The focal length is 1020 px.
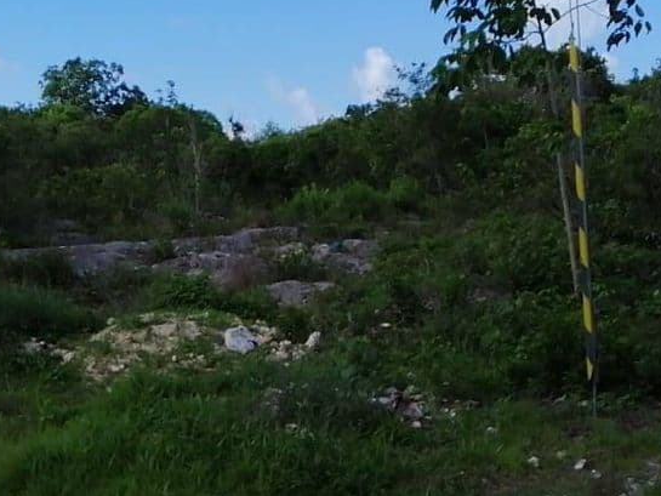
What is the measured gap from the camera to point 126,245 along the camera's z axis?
14897 mm

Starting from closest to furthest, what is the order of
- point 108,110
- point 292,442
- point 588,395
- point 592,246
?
point 292,442, point 588,395, point 592,246, point 108,110

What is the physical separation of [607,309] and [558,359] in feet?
2.04

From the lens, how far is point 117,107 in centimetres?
3605

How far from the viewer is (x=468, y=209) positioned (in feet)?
45.5

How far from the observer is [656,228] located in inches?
349

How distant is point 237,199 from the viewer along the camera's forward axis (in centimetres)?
2018

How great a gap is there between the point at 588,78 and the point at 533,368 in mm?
4680

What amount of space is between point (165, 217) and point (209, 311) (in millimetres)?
8648

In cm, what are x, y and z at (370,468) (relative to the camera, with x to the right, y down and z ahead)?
(20, 109, 509)

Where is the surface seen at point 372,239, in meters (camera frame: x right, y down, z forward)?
(0.61, -0.13, 14.55)

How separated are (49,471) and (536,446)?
269 centimetres

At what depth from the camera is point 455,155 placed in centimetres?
1856

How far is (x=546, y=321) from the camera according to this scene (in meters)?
7.21

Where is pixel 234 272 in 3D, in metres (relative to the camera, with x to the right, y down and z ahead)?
(-1.03, 0.26, 11.01)

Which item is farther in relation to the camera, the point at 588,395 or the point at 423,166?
the point at 423,166

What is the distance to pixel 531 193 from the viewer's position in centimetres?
1062

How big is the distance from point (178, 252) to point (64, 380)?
20.2ft

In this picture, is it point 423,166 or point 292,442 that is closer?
point 292,442

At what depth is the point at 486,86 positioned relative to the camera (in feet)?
60.2

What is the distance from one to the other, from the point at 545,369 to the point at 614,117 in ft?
21.0

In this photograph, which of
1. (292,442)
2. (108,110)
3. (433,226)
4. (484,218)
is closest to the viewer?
(292,442)

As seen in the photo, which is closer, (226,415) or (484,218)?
(226,415)
